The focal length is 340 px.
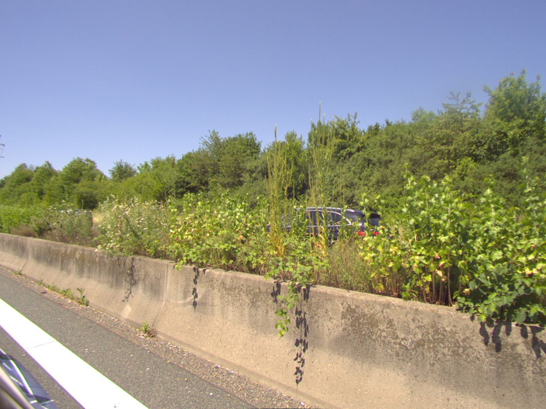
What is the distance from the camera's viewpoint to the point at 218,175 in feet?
143

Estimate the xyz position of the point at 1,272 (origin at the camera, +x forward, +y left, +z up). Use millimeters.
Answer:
(8635, 6597, -1609)

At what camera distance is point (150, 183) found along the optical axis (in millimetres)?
54982

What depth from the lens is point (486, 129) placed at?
944 inches

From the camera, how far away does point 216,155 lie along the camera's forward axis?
44964mm

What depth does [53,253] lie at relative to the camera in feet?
22.9

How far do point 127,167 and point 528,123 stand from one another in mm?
73097

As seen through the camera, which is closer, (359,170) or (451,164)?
(451,164)

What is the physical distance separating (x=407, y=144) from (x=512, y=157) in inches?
291

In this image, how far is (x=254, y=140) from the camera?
4531 cm

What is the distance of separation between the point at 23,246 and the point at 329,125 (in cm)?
852

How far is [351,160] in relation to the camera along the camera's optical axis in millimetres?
31275

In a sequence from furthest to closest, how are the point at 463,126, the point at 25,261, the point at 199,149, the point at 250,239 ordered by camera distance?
the point at 199,149 → the point at 463,126 → the point at 25,261 → the point at 250,239

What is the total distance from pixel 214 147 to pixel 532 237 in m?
44.6

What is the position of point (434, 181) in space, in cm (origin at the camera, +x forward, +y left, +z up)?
(237, -115, 16)

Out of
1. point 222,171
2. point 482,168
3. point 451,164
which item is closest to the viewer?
point 482,168

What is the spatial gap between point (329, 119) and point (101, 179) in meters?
82.7

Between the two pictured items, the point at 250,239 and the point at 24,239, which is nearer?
the point at 250,239

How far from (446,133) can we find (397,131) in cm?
625

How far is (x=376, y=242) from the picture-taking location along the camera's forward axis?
3.47 meters

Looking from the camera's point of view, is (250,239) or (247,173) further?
(247,173)

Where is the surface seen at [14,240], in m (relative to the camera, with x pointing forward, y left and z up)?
(9.07, 6.63, -0.89)

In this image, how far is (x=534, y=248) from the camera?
199cm
